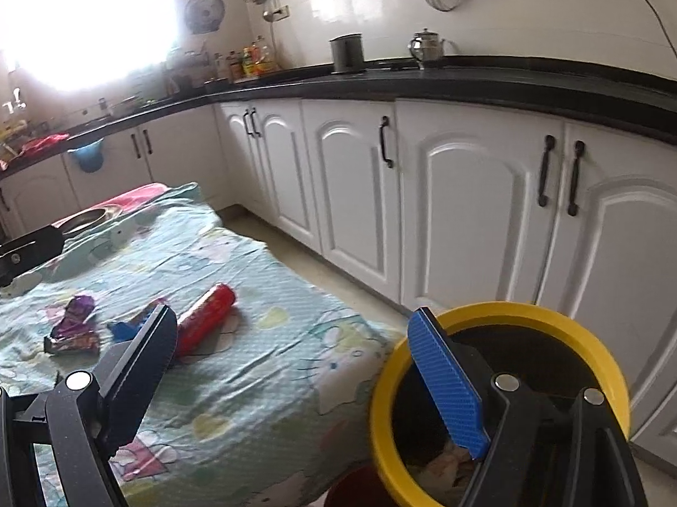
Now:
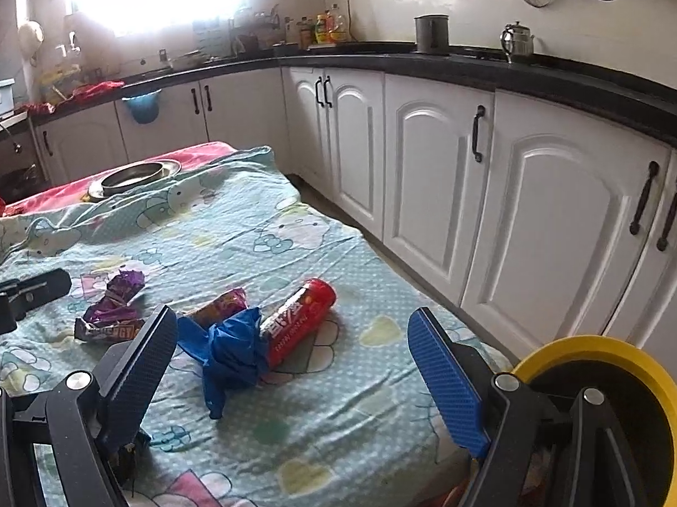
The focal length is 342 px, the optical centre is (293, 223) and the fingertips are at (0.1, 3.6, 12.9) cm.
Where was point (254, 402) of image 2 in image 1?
[174, 377]
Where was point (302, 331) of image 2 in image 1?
[208, 323]
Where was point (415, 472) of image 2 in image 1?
[299, 421]
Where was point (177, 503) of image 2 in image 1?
[121, 455]
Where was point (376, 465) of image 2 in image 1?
[264, 414]
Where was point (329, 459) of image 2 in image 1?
[228, 412]
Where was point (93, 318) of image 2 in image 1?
[57, 335]
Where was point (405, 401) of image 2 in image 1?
[288, 366]
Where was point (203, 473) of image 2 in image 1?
[139, 431]
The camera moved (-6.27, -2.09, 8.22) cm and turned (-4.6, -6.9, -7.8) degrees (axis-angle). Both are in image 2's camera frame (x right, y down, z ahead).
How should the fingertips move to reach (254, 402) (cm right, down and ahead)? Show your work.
In image 1: (174, 377)
Lens distortion: large, but it mostly cancels out here
With the camera's turn undone = (174, 377) rotated by (4.6, 6.9, 7.8) degrees = (205, 327)
Parallax in y = 327 − 402 = -75 px
Pixels from centre = 327 − 223 = 104 px
Depth = (focal length × move down − pixels from centre × move ahead) ÷ parallax = (342 × (-2.09) − 104 × 8.22) ÷ (-75) = (-714.78 − 854.88) ÷ (-75) = -1569.66 ÷ (-75) = 20.9 cm
Right of the camera ≈ -2.6 cm
Down from the camera ≈ 12.2 cm
From the fingertips = (right, down, depth) − fingertips = (-2.6, 12.2, 20.9) − (0.1, 3.6, 12.9) = (-2.7, 8.6, 8.0) cm
Between the fingers? no
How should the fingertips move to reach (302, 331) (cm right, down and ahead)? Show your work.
In image 1: (208, 323)
Lens distortion: too large to triangulate
Depth ≈ 25.8 cm
Right of the camera ≈ 0.7 cm
Down from the camera ≈ 8.5 cm
From the fingertips = (right, down, depth) − fingertips = (0.7, 8.5, 25.8) − (0.1, 3.6, 12.9) = (0.6, 4.9, 12.9) cm
Between the fingers? no
